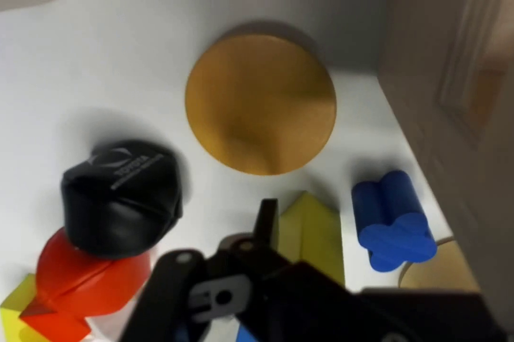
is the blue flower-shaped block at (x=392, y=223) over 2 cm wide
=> yes
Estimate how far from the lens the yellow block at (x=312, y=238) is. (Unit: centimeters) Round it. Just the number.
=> 18
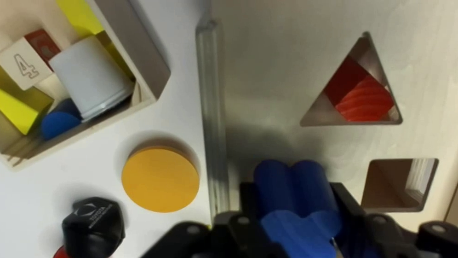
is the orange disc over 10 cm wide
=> no
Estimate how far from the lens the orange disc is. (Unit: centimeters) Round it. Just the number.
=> 31
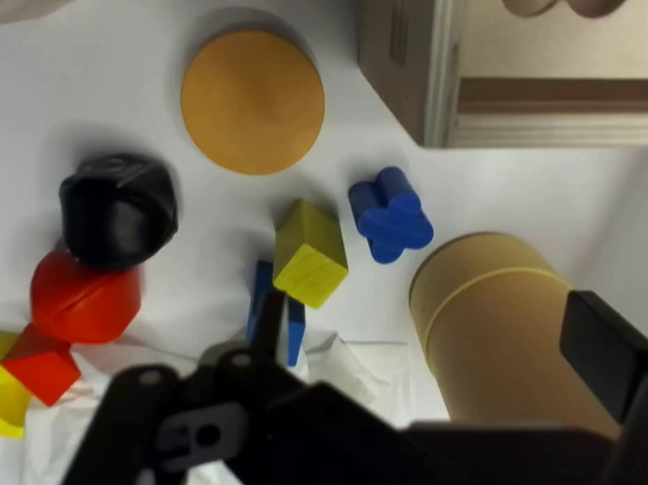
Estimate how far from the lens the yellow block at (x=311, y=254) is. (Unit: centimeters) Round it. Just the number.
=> 25
